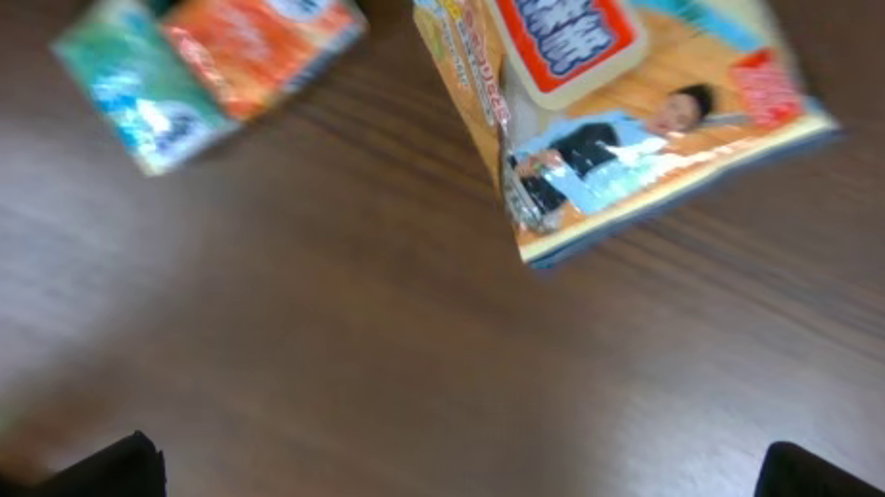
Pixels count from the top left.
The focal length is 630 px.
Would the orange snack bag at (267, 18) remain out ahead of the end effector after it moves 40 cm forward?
No.
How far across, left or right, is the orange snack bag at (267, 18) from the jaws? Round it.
Left: 8 cm.
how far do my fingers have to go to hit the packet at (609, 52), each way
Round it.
Right: 6 cm; up: 4 cm; forward: 18 cm.
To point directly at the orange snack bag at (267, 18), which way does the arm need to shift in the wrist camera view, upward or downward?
Up.
